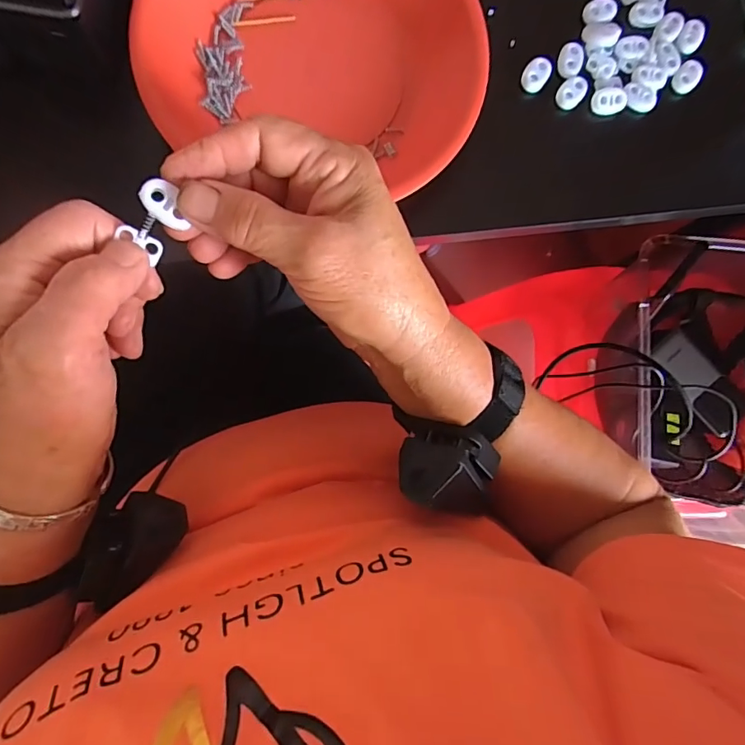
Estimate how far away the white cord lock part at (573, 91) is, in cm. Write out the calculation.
Edges: (557, 106), (585, 79)
Real size ≈ 2.5 cm
Apparent size = sqrt((585 - 557)^2 + (106 - 79)^2) = 39 px
Focal length ≈ 490 px
Distance = focal length * real size / apparent size = 490 * 2.5 / 39 = 31.4 cm
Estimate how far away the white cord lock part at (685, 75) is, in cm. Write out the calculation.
Edges: (699, 61), (676, 93)
Real size ≈ 2.6 cm
Apparent size = sqrt((699 - 676)^2 + (93 - 61)^2) = 39 px
Distance = focal length * real size / apparent size = 490 * 2.6 / 39 = 32.7 cm
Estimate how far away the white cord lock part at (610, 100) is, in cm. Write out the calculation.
Edges: (590, 101), (627, 101)
Real size ≈ 2.4 cm
Apparent size = 627 - 590 = 37 px
Distance = focal length * real size / apparent size = 490 * 2.4 / 37 = 31.8 cm
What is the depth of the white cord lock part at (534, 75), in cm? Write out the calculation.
Edges: (547, 58), (524, 91)
Real size ≈ 2.6 cm
Apparent size = sqrt((547 - 524)^2 + (91 - 58)^2) = 40 px
Distance = focal length * real size / apparent size = 490 * 2.6 / 40 = 31.9 cm
